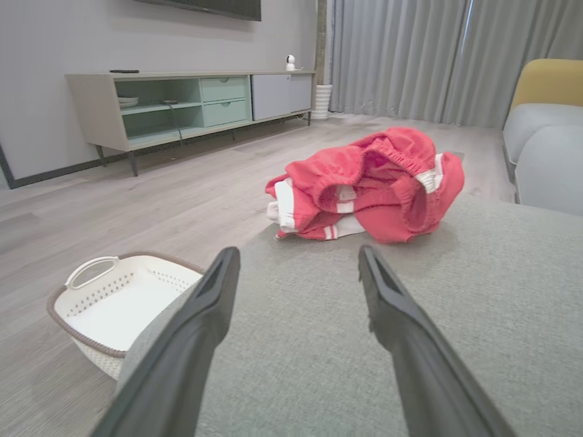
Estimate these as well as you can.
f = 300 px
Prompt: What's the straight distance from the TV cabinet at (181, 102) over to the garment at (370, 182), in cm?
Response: 181.3 cm

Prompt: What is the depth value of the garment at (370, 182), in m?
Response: 0.326 m

